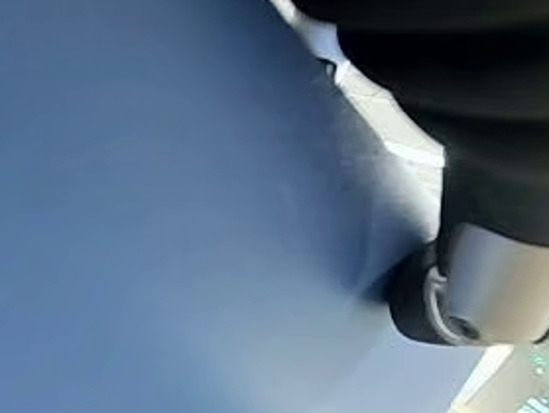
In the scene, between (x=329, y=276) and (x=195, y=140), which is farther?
(x=329, y=276)

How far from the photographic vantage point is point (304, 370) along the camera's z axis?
0.114 meters

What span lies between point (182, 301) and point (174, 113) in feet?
0.085

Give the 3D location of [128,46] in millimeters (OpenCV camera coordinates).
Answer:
(-15, -16, 63)

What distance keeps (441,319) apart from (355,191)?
29mm

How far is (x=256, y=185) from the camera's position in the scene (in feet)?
0.285

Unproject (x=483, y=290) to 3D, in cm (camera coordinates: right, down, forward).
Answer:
(3.0, 1.3, 9.7)

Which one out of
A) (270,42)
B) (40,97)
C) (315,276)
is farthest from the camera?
(315,276)

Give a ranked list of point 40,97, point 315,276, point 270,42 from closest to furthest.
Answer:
point 40,97 → point 270,42 → point 315,276

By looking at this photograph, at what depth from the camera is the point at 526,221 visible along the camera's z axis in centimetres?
8.2

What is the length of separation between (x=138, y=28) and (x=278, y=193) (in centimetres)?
3.5

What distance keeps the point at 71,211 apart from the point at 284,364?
57 millimetres

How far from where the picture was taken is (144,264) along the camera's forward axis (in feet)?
0.242

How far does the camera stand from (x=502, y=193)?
80 millimetres

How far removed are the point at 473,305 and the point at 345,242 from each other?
22 millimetres

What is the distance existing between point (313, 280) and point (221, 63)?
0.144ft

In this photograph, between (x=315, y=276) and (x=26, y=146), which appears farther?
(x=315, y=276)

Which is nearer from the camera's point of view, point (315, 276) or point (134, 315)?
point (134, 315)

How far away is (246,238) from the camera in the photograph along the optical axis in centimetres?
8.8

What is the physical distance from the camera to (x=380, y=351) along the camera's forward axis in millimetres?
136

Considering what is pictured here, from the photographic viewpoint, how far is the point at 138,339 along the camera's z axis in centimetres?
7.6

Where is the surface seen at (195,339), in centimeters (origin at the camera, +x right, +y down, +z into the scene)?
(-1.1, 1.9, 8.6)

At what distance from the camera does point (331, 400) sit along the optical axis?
0.127 metres
